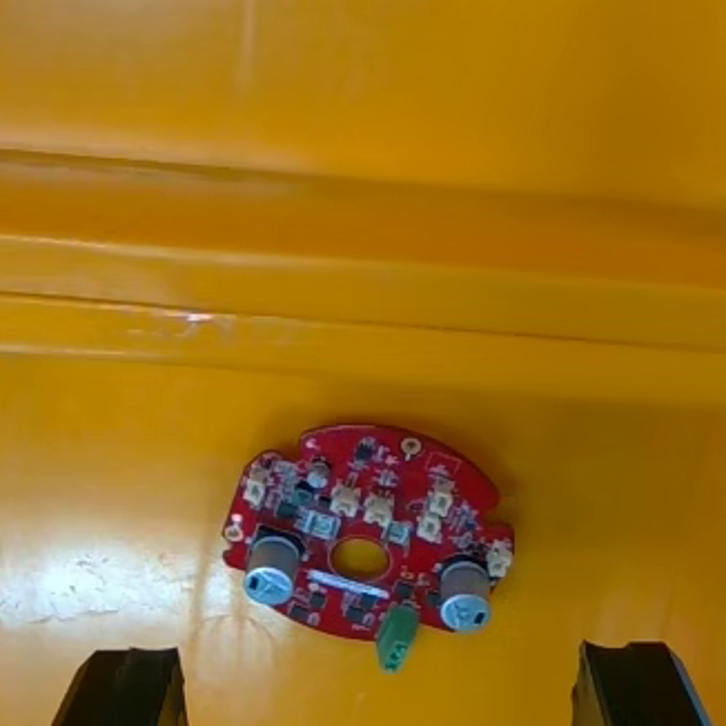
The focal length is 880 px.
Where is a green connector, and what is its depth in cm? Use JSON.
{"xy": [397, 631], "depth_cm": 28.7}
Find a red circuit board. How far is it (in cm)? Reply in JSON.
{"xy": [424, 508], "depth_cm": 27.2}
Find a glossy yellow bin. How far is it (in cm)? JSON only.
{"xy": [23, 493], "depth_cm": 28.7}
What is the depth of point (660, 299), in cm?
20.2
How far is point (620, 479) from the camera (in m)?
0.29
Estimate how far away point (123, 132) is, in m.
0.26
